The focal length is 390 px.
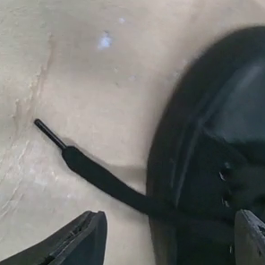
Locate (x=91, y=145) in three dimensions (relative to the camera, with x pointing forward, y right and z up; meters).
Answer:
(0.199, -0.020, -0.007)

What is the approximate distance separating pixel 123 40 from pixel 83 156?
5.9cm

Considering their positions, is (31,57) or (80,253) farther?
(31,57)

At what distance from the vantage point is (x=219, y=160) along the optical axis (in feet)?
0.634

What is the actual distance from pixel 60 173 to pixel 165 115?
0.198 feet

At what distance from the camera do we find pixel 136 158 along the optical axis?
0.213m

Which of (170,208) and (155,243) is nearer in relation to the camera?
(170,208)

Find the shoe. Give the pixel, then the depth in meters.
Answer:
[235, 141], 0.191 meters

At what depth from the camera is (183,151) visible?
0.196 m

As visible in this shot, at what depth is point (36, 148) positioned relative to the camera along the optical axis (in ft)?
0.618

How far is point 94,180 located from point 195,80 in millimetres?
73

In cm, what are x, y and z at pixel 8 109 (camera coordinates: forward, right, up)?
(17.8, -5.3, 1.0)

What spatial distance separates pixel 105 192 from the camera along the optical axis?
208mm

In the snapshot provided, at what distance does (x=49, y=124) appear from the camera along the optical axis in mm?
187

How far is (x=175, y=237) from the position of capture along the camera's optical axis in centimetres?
20.7

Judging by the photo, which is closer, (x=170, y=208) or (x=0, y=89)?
(x=0, y=89)

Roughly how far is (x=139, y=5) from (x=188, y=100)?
0.050 m

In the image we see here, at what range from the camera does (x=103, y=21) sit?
0.593ft
